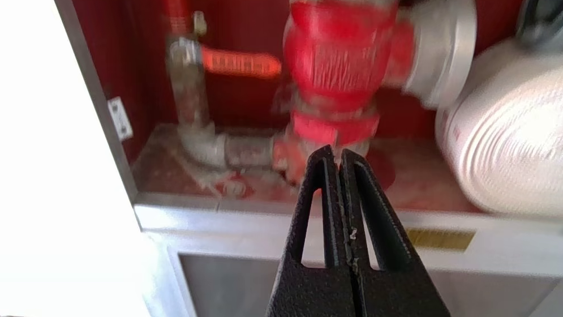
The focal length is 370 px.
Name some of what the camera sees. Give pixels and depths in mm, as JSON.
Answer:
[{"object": "valve", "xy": [338, 50], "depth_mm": 302}, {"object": "small brass plate", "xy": [439, 239], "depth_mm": 376}]

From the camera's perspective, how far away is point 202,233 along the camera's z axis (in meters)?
0.404

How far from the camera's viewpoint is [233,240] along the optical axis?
40.7 centimetres

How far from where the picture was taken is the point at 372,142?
482 mm

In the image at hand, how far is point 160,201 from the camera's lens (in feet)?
1.279

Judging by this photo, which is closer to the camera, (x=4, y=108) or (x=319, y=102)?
(x=319, y=102)

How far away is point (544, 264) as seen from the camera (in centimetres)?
38.3

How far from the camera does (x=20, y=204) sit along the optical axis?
2.478ft

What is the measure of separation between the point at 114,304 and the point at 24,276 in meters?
0.220

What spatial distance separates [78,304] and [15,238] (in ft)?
0.914

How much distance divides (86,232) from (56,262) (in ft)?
0.547

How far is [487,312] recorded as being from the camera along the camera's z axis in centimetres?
46.0

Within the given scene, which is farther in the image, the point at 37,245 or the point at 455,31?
the point at 37,245

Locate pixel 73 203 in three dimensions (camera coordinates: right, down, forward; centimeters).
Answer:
(-40.3, 8.8, 73.7)

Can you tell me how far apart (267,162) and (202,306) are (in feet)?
0.771

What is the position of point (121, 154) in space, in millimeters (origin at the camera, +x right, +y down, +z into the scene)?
(-150, -3, 355)

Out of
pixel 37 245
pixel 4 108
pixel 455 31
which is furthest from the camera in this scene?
pixel 37 245

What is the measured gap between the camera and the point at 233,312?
514mm
